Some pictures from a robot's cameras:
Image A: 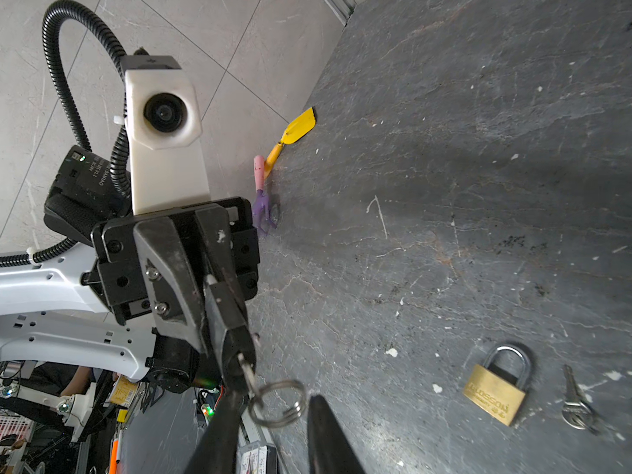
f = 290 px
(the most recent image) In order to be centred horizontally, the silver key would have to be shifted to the left.
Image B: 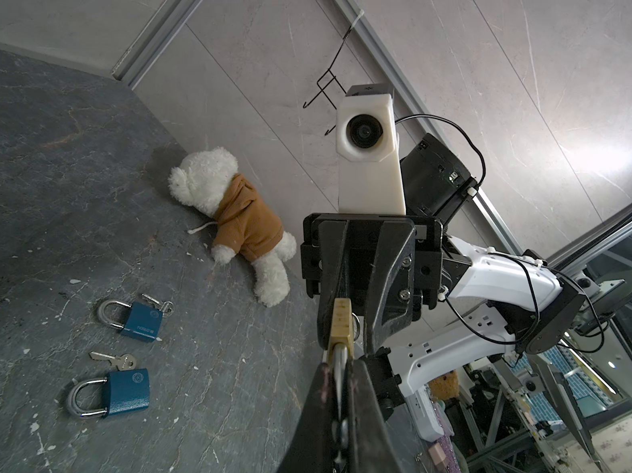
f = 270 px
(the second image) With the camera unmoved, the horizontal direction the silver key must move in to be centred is right.
